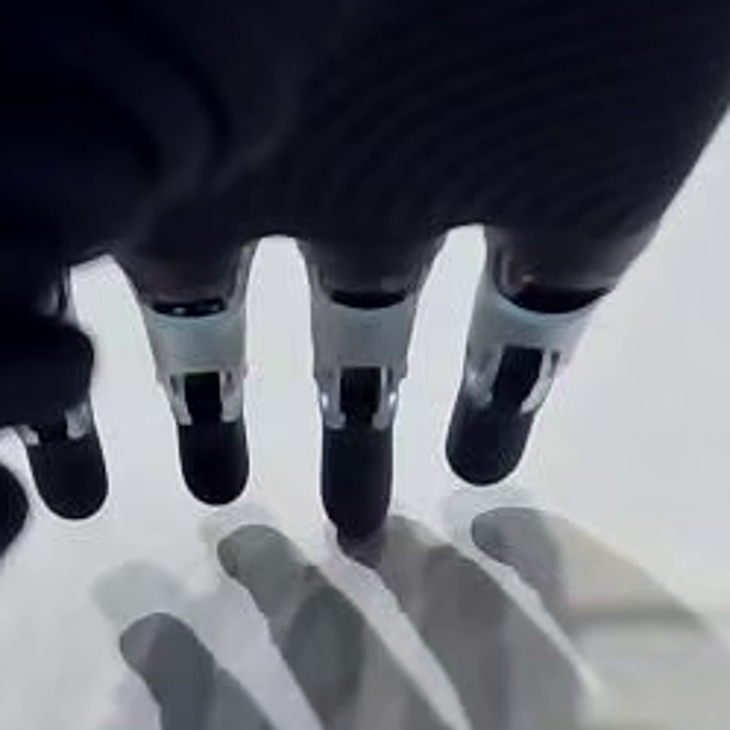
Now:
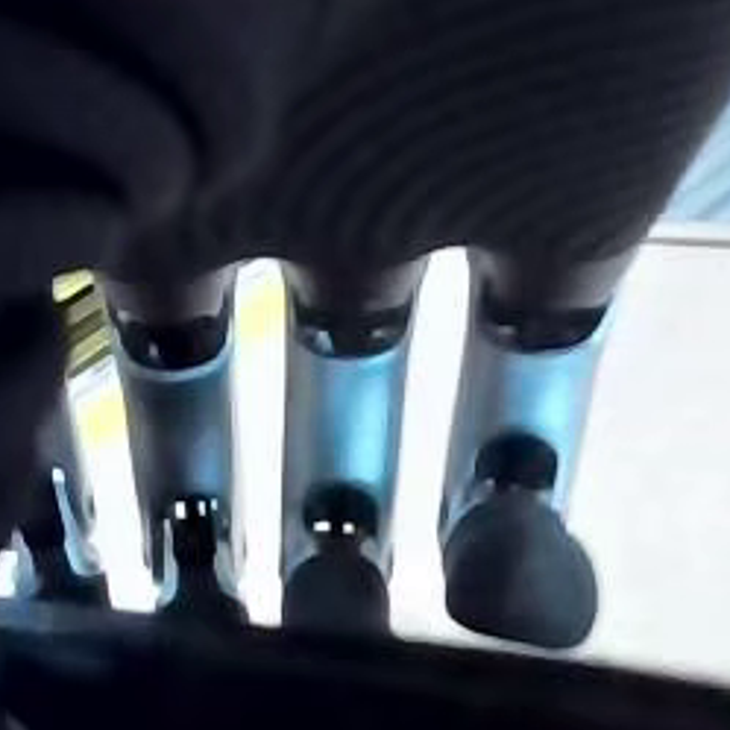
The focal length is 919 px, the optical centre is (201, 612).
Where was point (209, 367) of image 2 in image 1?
on the gripper
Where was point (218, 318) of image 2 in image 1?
on the gripper
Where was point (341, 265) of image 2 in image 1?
on the gripper
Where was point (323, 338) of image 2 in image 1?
on the gripper
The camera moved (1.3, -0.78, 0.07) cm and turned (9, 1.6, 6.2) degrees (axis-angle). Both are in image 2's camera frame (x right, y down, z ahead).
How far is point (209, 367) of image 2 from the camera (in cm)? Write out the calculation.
Same point in image 1: it moves with the camera, so can't triangulate
Depth by eye ≈ 11.9 cm
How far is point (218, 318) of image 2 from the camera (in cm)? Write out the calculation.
Same point in image 1: it moves with the camera, so can't triangulate
Depth by eye ≈ 11.4 cm
